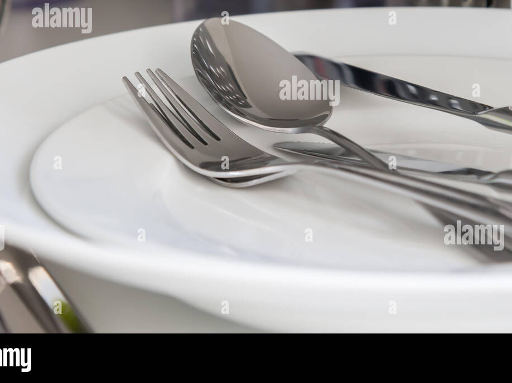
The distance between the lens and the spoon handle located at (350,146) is 36.3 cm.
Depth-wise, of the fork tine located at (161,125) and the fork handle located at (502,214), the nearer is the fork handle.
